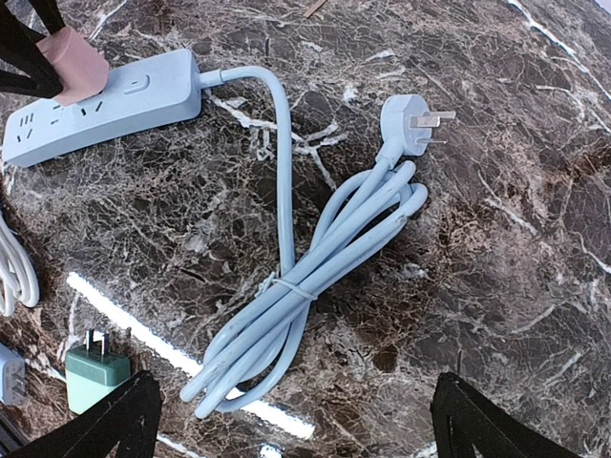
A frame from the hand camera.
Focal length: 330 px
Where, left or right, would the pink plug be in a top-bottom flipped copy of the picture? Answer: left
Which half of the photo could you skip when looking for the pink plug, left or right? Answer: right
